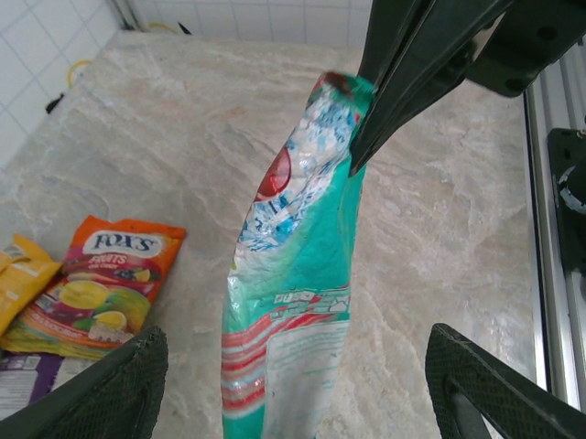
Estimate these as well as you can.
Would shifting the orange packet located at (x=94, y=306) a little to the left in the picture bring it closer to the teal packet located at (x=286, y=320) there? no
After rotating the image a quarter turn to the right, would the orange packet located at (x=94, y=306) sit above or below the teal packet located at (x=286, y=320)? above
